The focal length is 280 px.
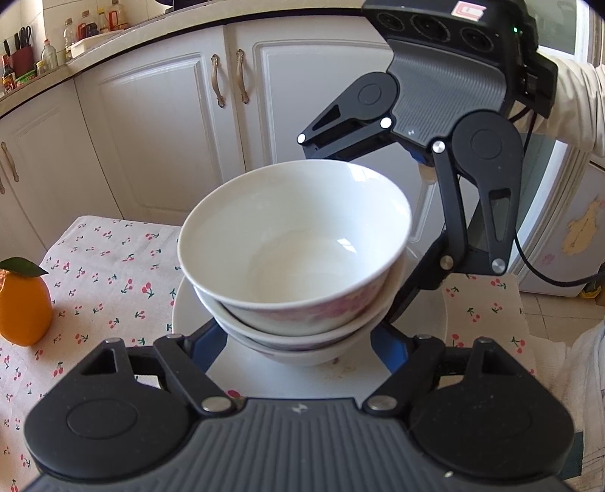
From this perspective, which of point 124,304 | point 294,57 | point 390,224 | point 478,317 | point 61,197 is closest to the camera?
point 390,224

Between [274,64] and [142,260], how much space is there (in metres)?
0.532

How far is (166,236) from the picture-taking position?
0.289 meters

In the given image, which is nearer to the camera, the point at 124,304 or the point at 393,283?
the point at 393,283

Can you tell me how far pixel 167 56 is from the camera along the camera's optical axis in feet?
1.756

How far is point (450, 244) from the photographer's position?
133 mm

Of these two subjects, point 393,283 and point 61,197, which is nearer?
point 393,283

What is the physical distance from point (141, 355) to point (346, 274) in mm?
104

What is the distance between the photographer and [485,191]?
0.117 meters

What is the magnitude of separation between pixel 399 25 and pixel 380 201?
120 millimetres

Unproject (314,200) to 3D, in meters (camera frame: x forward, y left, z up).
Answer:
(0.160, -0.008, 0.031)

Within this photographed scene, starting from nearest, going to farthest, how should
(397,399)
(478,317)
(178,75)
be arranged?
(397,399) < (478,317) < (178,75)

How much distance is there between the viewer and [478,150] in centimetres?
12.1

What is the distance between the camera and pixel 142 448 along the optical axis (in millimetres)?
41

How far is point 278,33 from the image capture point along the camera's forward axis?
483 millimetres

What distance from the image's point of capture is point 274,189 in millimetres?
160

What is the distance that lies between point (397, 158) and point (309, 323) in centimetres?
66.7

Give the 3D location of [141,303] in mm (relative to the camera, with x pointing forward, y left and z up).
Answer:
(222, 141, -44)

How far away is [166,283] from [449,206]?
0.234 meters

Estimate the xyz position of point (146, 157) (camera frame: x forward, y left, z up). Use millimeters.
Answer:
(800, 510, 322)

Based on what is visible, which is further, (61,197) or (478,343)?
(61,197)

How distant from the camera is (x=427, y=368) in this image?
0.075 m

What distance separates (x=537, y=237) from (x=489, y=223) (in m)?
0.434
